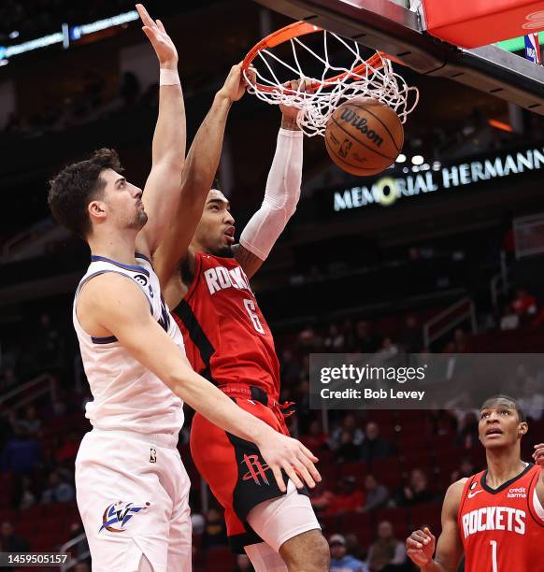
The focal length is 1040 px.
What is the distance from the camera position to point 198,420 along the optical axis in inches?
165

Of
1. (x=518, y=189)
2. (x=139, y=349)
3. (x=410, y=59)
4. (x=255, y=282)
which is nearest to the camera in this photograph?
(x=139, y=349)

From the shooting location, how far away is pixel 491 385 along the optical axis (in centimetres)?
1184

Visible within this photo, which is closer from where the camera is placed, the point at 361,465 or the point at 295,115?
the point at 295,115

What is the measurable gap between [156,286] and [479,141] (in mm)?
14846

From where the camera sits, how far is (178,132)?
405 cm

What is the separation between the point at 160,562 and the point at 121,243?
110cm

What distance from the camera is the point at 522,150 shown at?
55.5 ft

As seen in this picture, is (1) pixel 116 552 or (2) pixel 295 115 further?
(2) pixel 295 115

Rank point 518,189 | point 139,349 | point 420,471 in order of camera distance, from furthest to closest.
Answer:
1. point 518,189
2. point 420,471
3. point 139,349

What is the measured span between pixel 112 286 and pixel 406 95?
6.95 ft

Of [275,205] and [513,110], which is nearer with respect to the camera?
[275,205]

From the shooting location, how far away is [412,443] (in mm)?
12344

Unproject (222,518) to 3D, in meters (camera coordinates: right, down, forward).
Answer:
(-0.55, 2.61, 11.73)

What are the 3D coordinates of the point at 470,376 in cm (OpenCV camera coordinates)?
(230, 104, 1210)

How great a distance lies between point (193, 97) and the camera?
64.5 ft

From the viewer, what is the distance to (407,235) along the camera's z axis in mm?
20734

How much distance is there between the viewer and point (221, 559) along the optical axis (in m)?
11.2

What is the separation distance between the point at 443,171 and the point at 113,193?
47.2 ft

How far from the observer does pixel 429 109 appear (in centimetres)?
2289

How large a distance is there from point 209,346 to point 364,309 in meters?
13.3

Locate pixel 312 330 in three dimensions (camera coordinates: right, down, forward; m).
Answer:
(0.67, 0.73, 17.28)

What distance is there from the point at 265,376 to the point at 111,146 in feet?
57.3
